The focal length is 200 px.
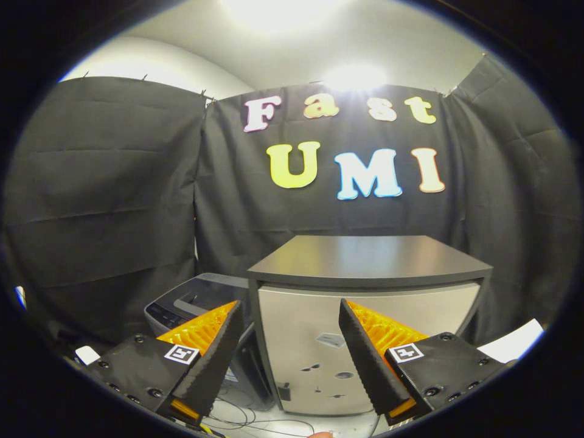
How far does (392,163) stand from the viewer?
3.225ft

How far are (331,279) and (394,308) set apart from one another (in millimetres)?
111

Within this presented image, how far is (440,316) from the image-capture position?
21.8 centimetres

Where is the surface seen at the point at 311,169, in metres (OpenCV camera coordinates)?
(0.115, -0.336, 1.139)

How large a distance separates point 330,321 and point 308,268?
10.0 cm

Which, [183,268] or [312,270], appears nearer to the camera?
[312,270]

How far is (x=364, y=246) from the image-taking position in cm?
41.1

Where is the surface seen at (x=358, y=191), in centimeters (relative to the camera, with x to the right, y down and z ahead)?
(36.8, -17.8, 105.3)

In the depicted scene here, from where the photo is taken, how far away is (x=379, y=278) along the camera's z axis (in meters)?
0.243

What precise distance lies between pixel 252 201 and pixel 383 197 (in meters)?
0.766

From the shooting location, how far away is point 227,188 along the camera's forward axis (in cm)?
119.6

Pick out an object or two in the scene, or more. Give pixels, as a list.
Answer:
- dark control strip (164, 315)

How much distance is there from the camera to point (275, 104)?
1160mm

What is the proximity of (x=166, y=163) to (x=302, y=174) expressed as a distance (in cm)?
84.7

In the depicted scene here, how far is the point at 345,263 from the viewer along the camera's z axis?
1.017 ft

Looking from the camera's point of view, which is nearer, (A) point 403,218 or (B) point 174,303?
(B) point 174,303

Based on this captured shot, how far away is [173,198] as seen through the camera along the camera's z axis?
105.1 centimetres

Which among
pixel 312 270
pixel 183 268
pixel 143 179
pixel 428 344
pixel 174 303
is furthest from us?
pixel 183 268
